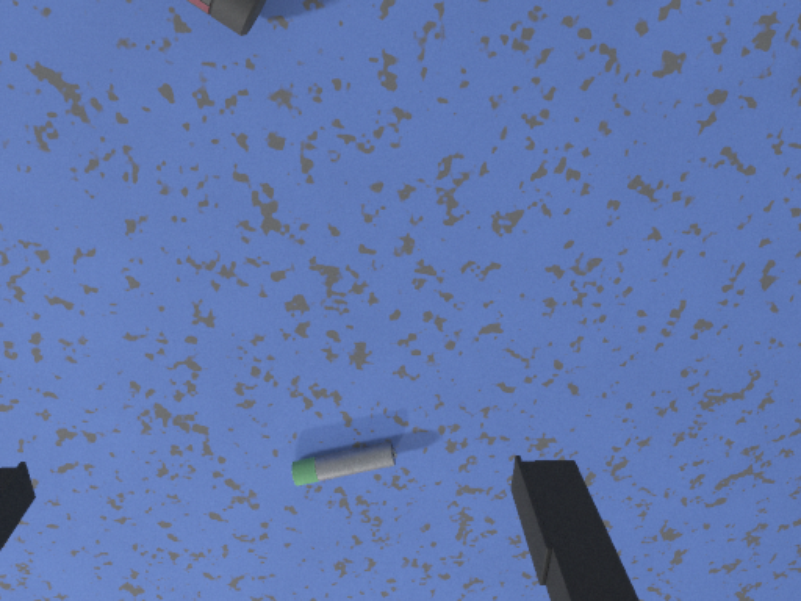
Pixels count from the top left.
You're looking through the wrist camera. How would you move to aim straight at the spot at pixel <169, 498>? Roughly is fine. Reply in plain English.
Move 0.07m to the left and 0.11m down.
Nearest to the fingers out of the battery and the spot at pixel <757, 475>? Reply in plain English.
Nearer: the battery
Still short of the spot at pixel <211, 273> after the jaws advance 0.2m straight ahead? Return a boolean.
False
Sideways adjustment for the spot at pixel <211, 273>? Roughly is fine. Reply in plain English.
Should be 0.04m to the left.
